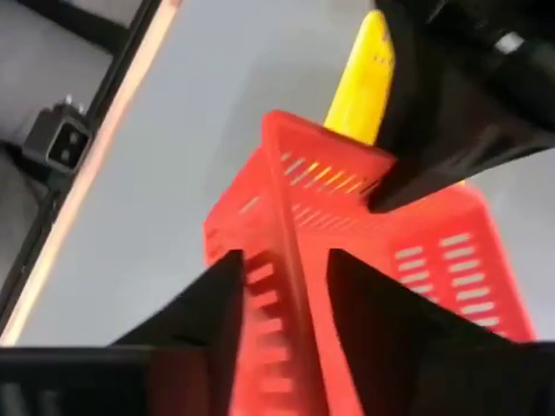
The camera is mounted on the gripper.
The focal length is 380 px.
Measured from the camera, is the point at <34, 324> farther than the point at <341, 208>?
Yes
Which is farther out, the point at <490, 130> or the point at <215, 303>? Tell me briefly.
The point at <490, 130> is the farther one.
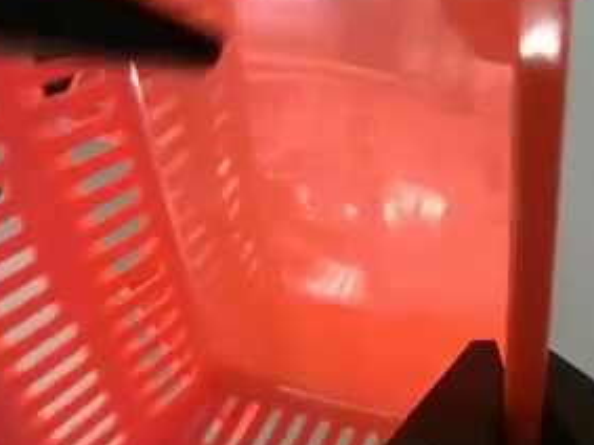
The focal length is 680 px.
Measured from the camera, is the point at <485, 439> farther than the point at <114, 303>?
No
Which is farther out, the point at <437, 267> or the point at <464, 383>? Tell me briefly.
The point at <437, 267> is the farther one.
